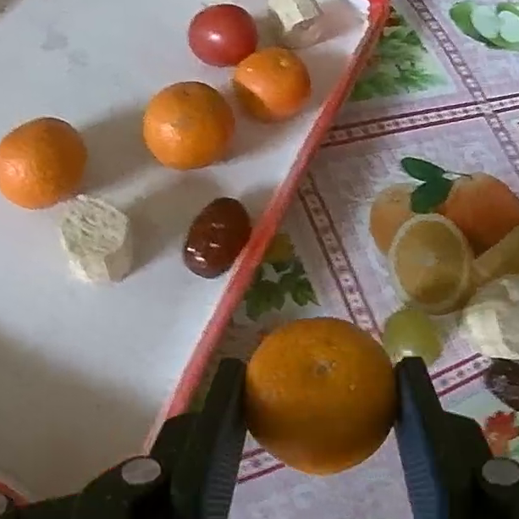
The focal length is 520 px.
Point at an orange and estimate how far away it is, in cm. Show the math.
Location: (318, 394)
Endpoints: (245, 397), (396, 397)
Apparent size = 396 - 245 = 151 px
Actual size ~ 3.2 cm
Depth = focal length * actual size / apparent size = 520 * 3.2 / 151 = 11.0 cm
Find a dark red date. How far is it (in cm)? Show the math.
Location: (216, 235)
Endpoints: (192, 273), (240, 201)
Apparent size = sqrt((240 - 192)**2 + (273 - 201)**2) = 87 px
Actual size ~ 3.2 cm
Depth = focal length * actual size / apparent size = 520 * 3.2 / 87 = 19.1 cm
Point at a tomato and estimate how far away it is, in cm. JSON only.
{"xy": [223, 34], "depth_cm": 21.4}
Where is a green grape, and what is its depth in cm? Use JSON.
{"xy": [412, 334], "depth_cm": 19.2}
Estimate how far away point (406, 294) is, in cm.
21.9
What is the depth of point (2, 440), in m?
0.144
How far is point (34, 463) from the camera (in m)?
0.145
